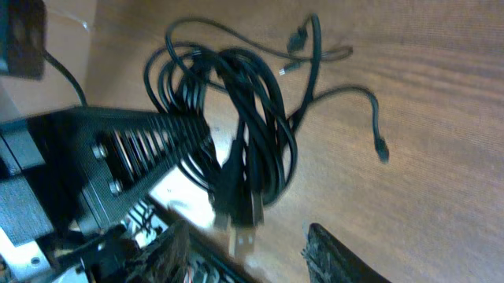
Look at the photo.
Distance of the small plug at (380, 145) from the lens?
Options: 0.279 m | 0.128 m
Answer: 0.279 m
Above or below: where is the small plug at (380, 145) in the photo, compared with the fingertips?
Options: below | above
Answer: above
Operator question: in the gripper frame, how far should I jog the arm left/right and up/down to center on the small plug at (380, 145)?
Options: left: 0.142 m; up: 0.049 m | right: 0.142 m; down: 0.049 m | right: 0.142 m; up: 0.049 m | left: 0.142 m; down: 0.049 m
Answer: right: 0.142 m; down: 0.049 m
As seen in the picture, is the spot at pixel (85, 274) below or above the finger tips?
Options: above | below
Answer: below
